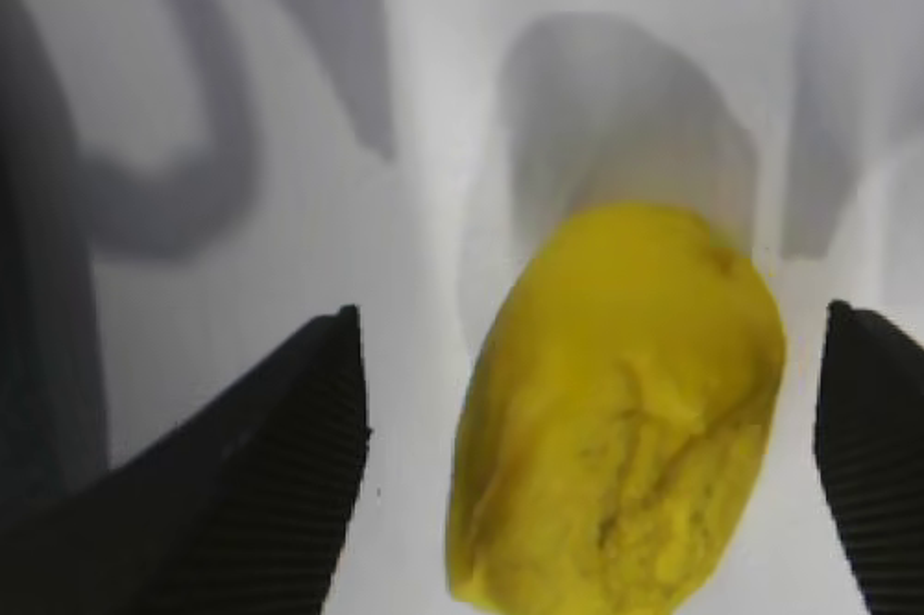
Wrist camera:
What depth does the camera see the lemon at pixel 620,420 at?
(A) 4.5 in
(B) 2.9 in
A
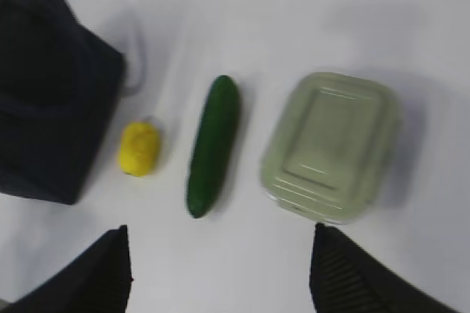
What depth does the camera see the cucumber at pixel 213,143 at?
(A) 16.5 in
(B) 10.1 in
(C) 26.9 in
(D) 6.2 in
A
